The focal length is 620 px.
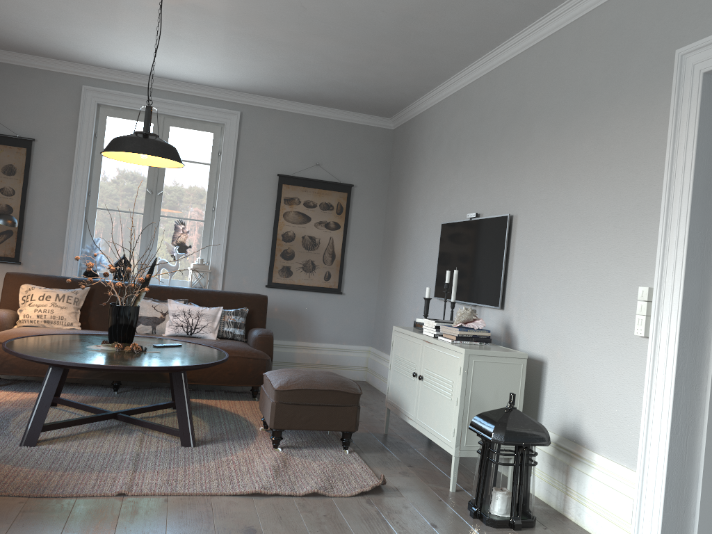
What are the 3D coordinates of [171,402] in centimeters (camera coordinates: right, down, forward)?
(-126, 96, 421)

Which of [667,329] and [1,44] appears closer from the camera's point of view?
[667,329]

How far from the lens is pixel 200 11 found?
163 inches

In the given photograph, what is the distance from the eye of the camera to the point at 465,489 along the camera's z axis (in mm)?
3309

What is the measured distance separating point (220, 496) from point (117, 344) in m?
1.30

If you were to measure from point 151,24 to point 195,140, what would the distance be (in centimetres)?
163

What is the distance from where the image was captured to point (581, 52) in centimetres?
341

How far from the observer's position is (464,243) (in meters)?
4.50

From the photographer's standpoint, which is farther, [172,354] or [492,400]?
[172,354]

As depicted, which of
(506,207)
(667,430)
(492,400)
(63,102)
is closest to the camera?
(667,430)

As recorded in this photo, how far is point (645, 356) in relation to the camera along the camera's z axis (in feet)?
8.91

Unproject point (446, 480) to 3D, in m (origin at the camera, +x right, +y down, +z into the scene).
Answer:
(0.50, 1.21, 3.43)

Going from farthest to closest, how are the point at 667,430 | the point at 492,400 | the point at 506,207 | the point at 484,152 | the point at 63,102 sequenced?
1. the point at 63,102
2. the point at 484,152
3. the point at 506,207
4. the point at 492,400
5. the point at 667,430

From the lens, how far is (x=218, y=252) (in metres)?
6.00

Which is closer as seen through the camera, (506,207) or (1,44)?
(506,207)

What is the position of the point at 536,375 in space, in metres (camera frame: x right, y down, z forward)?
(1.03, 0.64, 3.51)

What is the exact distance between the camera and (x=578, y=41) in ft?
11.3

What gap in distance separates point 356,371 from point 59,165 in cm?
346

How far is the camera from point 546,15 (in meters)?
3.65

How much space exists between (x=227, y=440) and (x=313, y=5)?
8.97 ft

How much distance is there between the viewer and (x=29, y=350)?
341 centimetres

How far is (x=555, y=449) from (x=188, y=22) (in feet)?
12.0

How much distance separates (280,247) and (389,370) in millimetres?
2259
